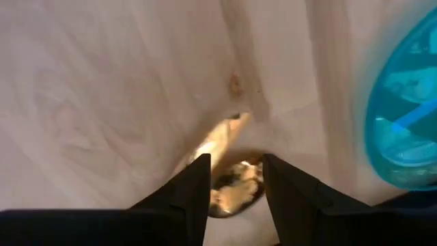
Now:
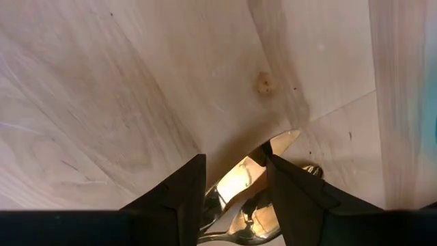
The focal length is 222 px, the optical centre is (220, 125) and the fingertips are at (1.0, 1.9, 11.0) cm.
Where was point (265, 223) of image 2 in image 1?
[229, 201]
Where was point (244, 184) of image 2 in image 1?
[214, 164]
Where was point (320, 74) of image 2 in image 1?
[277, 83]
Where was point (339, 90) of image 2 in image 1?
[291, 97]
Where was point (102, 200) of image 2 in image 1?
[100, 165]
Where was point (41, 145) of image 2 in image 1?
[62, 111]
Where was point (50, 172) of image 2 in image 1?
[63, 134]
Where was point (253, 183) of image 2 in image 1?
[219, 162]
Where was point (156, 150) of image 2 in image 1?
[150, 127]
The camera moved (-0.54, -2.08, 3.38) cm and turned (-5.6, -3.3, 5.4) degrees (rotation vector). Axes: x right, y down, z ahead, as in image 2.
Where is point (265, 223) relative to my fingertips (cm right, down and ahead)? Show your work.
Match in image 1: (229, 201)
Lens distortion: small
Without the rotation = (229, 201) rotated by (5.6, 3.3, -5.4) degrees = (247, 176)
Disparity in y = 176 − 223 = -47 px
Pixels from centre = 176 − 125 = 51 px
Depth = (focal length × move down − pixels from centre × move ahead) / disparity = (222 × (-2.08) − 51 × 3.38) / (-47) = (-461.76 − 172.38) / (-47) = -634.14 / (-47) = 13.5 cm
Right of the camera = (x − centre x) × depth / focal length = (265 − 220) × 13.5 / 222 = 2.7 cm
Down from the camera = (y − centre y) × depth / focal length = (223 − 125) × 13.5 / 222 = 6.0 cm
From the fingertips = (right, down, depth) − fingertips = (2.7, 6.0, 13.5) − (1.0, 1.9, 11.0) = (1.7, 4.1, 2.5) cm
If I closed now, would that point be between the fingertips? no
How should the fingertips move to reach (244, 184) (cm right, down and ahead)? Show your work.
Match in image 1: (214, 164)
Lens distortion: small
Without the rotation = (214, 164) rotated by (5.6, 3.3, -5.4) degrees = (229, 142)
Disparity in y = 142 − 184 = -42 px
Pixels from centre = 142 − 125 = 17 px
Depth = (focal length × move down − pixels from centre × move ahead) / disparity = (222 × (-2.08) − 17 × 3.38) / (-42) = (-461.76 − 57.46) / (-42) = -519.22 / (-42) = 12.4 cm
Right of the camera = (x − centre x) × depth / focal length = (244 − 220) × 12.4 / 222 = 1.3 cm
Down from the camera = (y − centre y) × depth / focal length = (184 − 125) × 12.4 / 222 = 3.3 cm
From the fingertips = (right, down, depth) − fingertips = (1.3, 3.3, 12.4) − (1.0, 1.9, 11.0) = (0.3, 1.4, 1.4) cm
If I closed now, would that point be between the fingertips? no
